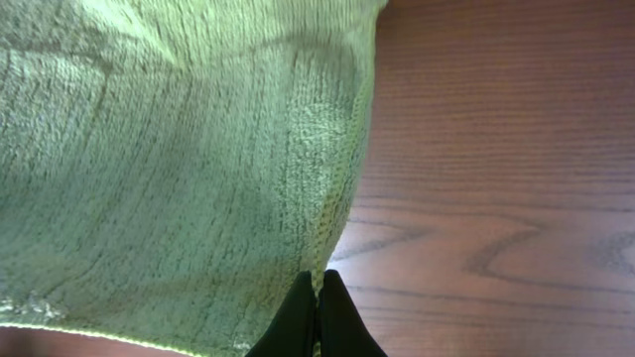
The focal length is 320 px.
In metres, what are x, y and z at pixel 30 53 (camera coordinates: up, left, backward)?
(0.082, 0.189, -0.212)

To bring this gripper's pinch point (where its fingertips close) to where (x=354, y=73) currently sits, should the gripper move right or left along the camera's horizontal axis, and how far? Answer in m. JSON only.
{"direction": "right", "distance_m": 0.024}

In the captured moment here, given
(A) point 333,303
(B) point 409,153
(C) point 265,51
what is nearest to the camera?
(A) point 333,303

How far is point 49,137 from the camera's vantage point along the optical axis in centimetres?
21.3

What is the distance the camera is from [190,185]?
205mm

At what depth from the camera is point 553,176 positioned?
0.228 meters

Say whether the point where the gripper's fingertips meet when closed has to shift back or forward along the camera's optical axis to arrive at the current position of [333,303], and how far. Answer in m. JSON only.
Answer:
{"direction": "back", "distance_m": 0.020}

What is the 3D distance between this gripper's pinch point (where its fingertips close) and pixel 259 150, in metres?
0.124

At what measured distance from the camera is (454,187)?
0.780 feet

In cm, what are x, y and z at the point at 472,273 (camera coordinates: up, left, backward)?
(-7.9, -12.9, -26.1)

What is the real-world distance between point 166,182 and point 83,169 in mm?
58

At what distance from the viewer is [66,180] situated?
0.682 ft

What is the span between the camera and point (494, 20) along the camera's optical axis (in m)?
0.198

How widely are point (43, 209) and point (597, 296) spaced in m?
0.410

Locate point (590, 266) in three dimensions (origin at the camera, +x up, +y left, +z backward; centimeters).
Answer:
(-7.0, -21.7, -25.0)

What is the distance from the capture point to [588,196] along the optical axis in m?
0.231

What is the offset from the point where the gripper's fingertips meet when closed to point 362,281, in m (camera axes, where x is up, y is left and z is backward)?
(-0.054, -0.041, -0.179)

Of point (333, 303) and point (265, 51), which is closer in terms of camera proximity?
point (333, 303)

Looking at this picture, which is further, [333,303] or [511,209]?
[511,209]

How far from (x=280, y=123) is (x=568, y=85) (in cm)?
18.8

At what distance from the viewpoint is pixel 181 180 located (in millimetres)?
206

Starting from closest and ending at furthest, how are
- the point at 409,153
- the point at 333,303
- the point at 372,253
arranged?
the point at 333,303
the point at 409,153
the point at 372,253

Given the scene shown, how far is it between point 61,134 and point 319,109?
17.4cm

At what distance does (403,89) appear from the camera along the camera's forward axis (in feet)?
0.712

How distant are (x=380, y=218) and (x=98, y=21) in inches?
9.25

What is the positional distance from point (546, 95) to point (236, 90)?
7.96 inches
